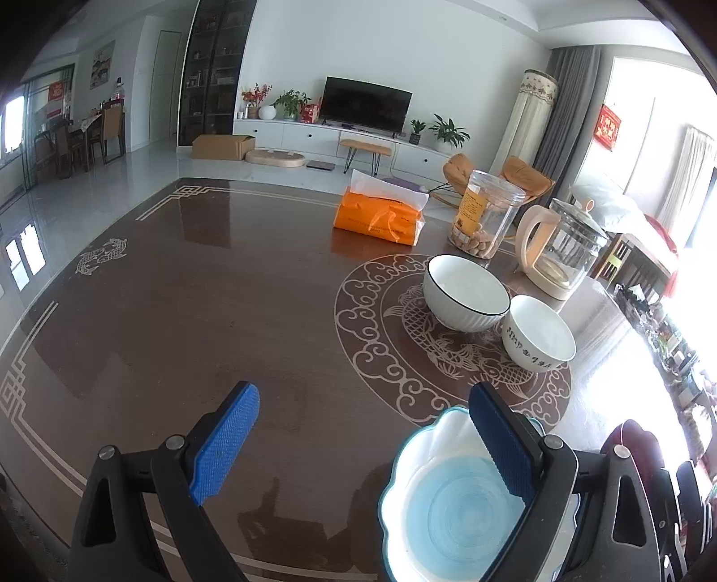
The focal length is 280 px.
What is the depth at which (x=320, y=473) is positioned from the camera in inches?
7.30

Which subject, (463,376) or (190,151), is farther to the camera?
(190,151)

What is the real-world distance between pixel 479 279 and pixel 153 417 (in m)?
0.41

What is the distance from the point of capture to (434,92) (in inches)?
83.09

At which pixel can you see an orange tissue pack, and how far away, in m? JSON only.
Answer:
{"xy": [381, 220], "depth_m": 0.453}

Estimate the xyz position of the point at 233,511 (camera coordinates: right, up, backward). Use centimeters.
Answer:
(-9.5, -14.8, -14.5)

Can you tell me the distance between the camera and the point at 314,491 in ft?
0.57

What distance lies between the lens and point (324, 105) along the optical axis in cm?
224.8

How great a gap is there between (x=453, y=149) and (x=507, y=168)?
0.66m

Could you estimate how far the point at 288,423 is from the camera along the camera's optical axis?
0.21 metres

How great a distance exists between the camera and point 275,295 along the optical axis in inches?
12.52

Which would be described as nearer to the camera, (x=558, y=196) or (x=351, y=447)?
(x=351, y=447)

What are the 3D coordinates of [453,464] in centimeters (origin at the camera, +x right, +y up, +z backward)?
(7.7, -13.4, -19.9)

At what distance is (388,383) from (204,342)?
0.19 m

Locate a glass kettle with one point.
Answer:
[560,250]

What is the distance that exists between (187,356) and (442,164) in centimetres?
291.8

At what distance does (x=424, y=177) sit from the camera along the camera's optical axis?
8.510 ft

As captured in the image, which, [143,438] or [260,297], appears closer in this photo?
[143,438]

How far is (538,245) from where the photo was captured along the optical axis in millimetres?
478
